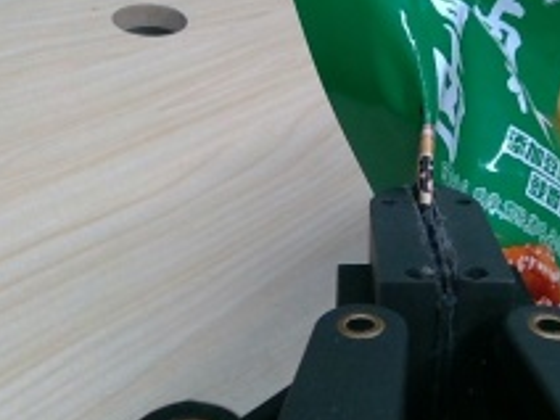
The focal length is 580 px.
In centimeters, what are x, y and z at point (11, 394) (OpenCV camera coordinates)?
(-9.1, 6.4, 21.5)

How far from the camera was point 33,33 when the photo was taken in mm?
389

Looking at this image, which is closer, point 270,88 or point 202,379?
point 202,379

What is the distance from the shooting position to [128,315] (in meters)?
0.240

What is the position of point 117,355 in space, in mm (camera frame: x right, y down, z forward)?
(-59, 54, 227)

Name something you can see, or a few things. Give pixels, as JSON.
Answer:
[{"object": "bag", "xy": [497, 40]}]

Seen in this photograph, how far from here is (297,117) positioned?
34.9 cm

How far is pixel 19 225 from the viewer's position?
27.1 cm

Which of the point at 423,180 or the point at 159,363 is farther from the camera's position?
the point at 159,363

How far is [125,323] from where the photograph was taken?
23.7cm

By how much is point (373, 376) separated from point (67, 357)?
190 millimetres

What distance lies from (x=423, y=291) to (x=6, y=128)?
0.966 ft

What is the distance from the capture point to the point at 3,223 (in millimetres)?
271

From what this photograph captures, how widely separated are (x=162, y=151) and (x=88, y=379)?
13.2 centimetres

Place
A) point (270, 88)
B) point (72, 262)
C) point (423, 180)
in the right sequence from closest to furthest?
1. point (423, 180)
2. point (72, 262)
3. point (270, 88)

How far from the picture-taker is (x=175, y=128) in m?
0.331

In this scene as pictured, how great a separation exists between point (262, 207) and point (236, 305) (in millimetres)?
61

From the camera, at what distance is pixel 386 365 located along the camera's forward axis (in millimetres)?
62
